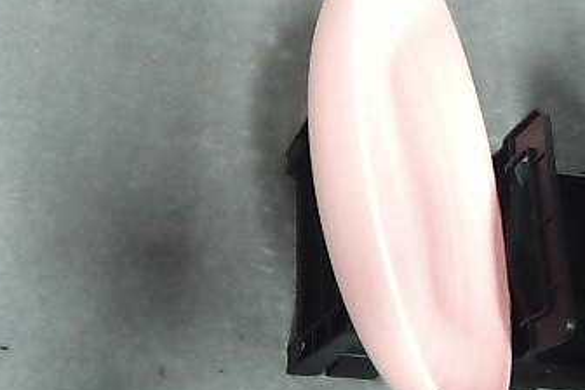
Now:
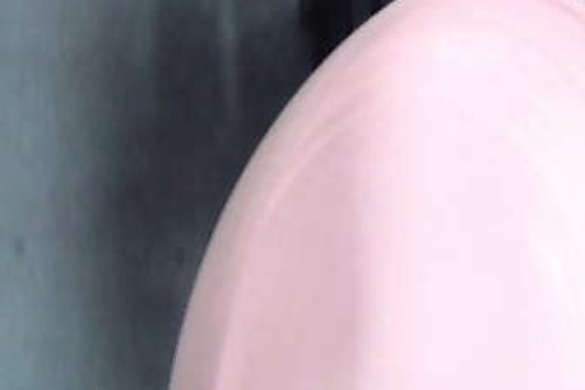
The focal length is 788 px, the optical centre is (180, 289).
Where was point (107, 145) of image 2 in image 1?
[102, 261]
